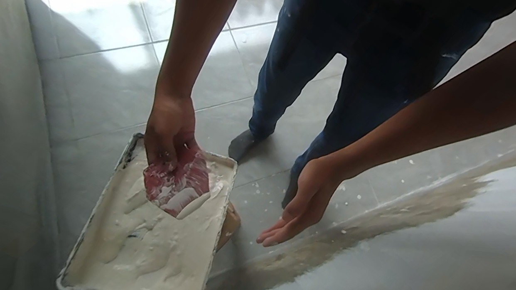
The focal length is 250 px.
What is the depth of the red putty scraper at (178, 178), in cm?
37.4
